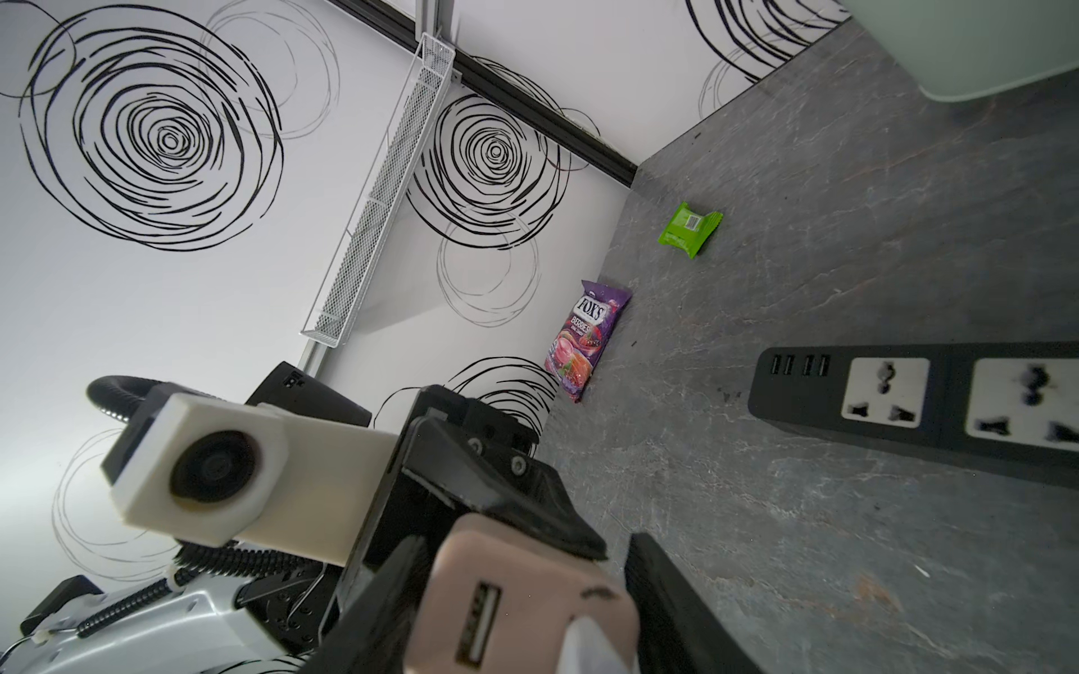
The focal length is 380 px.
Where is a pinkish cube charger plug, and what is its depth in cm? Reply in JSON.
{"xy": [526, 596], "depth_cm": 6.9}
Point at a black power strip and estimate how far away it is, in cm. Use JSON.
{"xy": [934, 402], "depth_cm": 17.7}
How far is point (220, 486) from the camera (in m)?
0.111
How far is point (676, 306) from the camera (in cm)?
43.4
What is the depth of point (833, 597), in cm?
21.0
